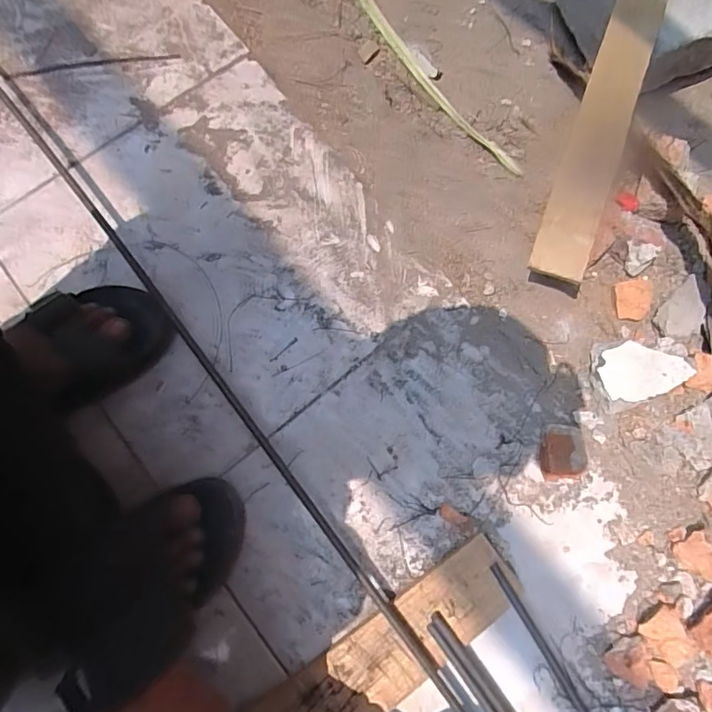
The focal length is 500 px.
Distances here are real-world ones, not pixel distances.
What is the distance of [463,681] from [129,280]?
0.524m

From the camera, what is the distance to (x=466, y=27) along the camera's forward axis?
67.6 centimetres

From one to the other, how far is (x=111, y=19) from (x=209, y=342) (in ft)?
1.449

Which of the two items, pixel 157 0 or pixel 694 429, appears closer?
pixel 694 429

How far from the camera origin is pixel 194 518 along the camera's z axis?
0.498 meters

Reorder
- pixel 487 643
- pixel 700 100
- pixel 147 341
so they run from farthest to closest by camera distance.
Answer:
pixel 700 100 → pixel 147 341 → pixel 487 643

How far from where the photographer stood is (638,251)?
556 mm

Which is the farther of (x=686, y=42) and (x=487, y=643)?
(x=686, y=42)

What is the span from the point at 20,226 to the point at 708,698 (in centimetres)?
84.9

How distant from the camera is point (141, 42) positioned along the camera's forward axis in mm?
637

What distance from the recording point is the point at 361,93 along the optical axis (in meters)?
0.617

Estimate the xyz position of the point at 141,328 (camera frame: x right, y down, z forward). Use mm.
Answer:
(-216, -29, 533)

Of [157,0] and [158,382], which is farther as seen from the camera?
[157,0]

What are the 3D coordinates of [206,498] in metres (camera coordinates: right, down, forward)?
(-0.142, 0.136, 0.506)

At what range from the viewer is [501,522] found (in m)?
0.501

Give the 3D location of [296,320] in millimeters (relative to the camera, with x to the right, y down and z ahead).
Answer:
(-64, -40, 557)

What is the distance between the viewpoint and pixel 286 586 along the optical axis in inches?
19.95

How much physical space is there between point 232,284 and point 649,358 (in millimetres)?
457

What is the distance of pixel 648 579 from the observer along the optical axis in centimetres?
47.6

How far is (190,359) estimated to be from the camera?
0.557 meters

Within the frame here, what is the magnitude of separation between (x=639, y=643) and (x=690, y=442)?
204 mm

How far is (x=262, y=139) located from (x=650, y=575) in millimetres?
633

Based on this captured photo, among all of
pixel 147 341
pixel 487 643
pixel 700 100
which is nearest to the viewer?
pixel 487 643
